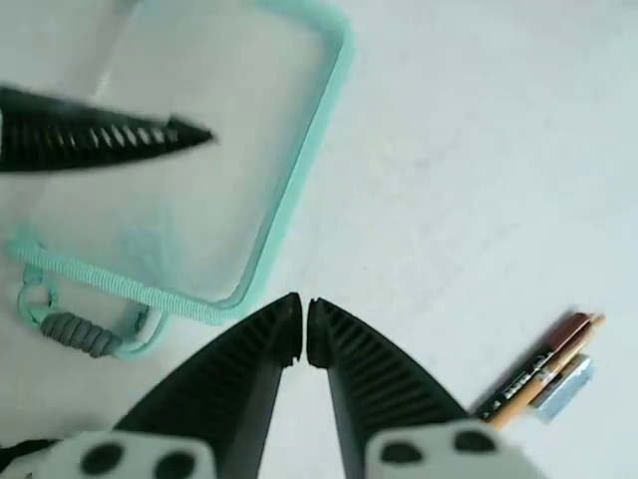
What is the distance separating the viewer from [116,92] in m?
0.27

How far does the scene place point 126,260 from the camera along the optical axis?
26.6 cm

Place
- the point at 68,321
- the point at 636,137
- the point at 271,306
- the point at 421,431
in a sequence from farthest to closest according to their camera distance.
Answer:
the point at 636,137, the point at 68,321, the point at 271,306, the point at 421,431

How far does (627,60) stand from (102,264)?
1.424ft

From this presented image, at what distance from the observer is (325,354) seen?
0.12 meters

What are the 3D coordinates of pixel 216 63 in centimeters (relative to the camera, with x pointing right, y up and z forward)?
(-6.0, 10.5, 28.2)

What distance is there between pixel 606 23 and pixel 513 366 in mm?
290

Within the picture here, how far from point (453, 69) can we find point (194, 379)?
0.30 m

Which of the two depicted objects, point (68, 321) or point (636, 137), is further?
point (636, 137)

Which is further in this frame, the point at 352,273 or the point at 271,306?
the point at 352,273

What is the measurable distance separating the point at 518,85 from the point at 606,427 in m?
0.28

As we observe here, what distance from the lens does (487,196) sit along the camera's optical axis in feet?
1.10

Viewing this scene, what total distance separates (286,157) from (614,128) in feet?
0.91

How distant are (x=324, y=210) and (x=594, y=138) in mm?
236

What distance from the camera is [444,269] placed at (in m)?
0.33

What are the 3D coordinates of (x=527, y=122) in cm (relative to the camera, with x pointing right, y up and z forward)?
(16.3, 8.4, 34.7)

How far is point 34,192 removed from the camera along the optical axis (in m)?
0.25

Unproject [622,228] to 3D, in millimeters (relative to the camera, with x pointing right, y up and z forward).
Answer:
(254, 4, 372)

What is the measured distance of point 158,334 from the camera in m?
0.27

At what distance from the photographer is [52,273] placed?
10.04 inches

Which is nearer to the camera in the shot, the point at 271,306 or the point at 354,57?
the point at 271,306

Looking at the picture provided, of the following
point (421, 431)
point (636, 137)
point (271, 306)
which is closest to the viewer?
point (421, 431)

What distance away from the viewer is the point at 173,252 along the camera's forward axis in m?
0.27
